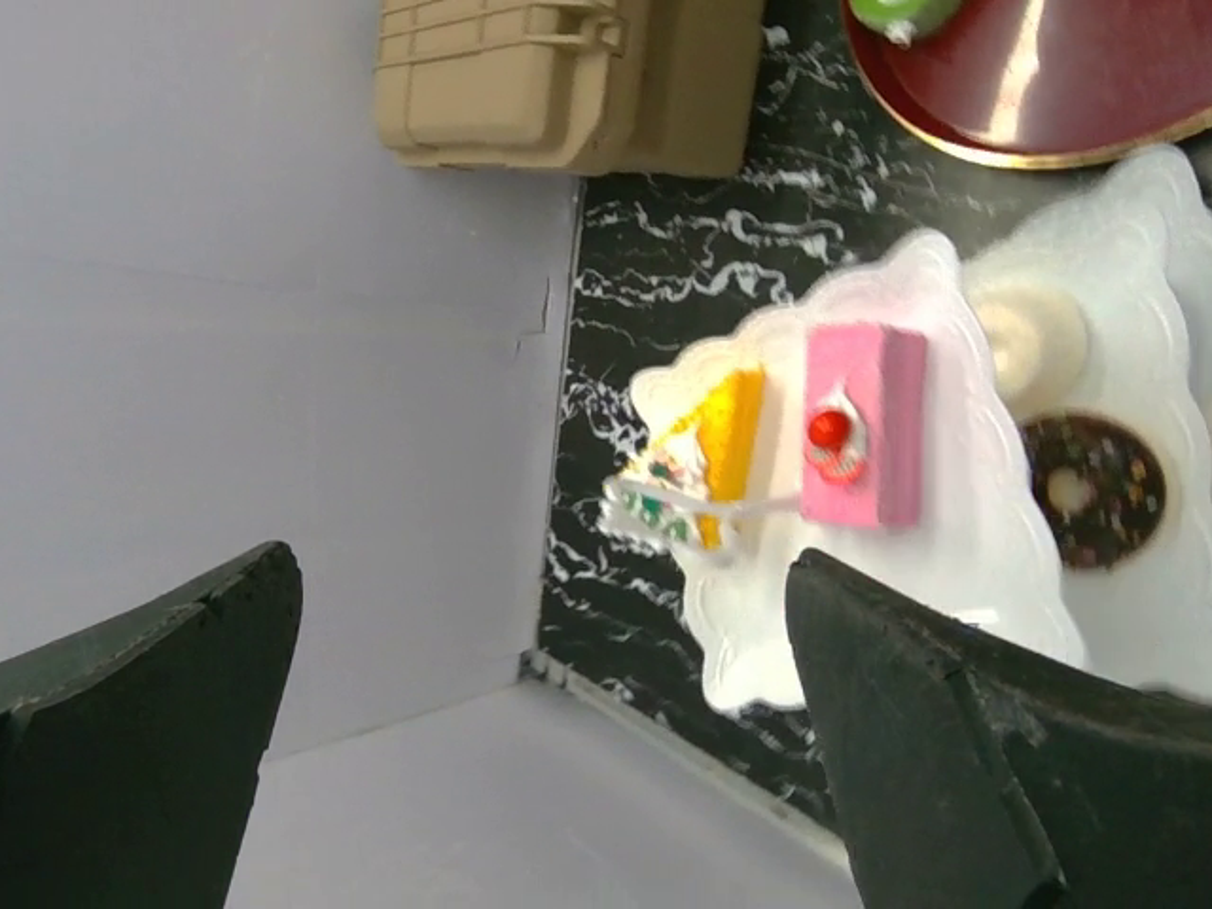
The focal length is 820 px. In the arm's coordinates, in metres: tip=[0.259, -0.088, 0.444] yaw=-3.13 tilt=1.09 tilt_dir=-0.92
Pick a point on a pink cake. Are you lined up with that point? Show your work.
Pink cake: at (866, 358)
Where the gripper would land, going straight down: (946, 488)
Gap right in the picture ~ -0.017 m
Gap up in the picture ~ 0.041 m
Picture right, in the arm's axes = (cos(yaw), sin(yaw)) = (cos(-3.13), sin(-3.13)) = (-1.000, -0.012)
Picture up, in the arm's axes = (-sin(yaw), cos(yaw)) = (0.012, -1.000)
Move = gap right * picture right + gap up * picture up = -0.017 * (-1.000, -0.012) + 0.041 * (0.012, -1.000) = (0.017, -0.041) m
Goal = tip + move = (0.259, -0.088) + (0.017, -0.041) = (0.276, -0.129) m
Distance to move = sqrt(0.017**2 + (-0.041)**2) = 0.044 m
Lined up (within 0.02 m)? 0.044 >= 0.02, so no
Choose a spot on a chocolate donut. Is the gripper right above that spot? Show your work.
Chocolate donut: at (1095, 464)
Where the gripper would land, going straight down: (946, 488)
Gap right in the picture ~ 0.014 m
Gap up in the picture ~ 0.003 m
Picture right, in the arm's axes = (cos(yaw), sin(yaw)) = (cos(-3.13), sin(-3.13)) = (-1.000, -0.012)
Picture up, in the arm's axes = (-sin(yaw), cos(yaw)) = (0.012, -1.000)
Move = gap right * picture right + gap up * picture up = 0.014 * (-1.000, -0.012) + 0.003 * (0.012, -1.000) = (-0.014, -0.003) m
Goal = tip + move = (0.259, -0.088) + (-0.014, -0.003) = (0.245, -0.091) m
Distance to move = sqrt((-0.014)**2 + (-0.003)**2) = 0.014 m
Lined up (within 0.02 m)? 0.014 < 0.02, so yes
